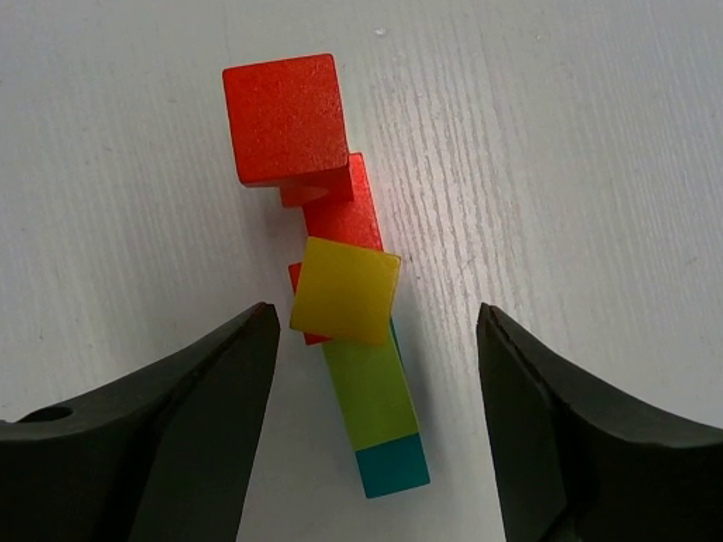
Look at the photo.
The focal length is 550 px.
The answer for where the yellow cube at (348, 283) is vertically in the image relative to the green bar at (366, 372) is up.
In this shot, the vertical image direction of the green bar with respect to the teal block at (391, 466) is up.
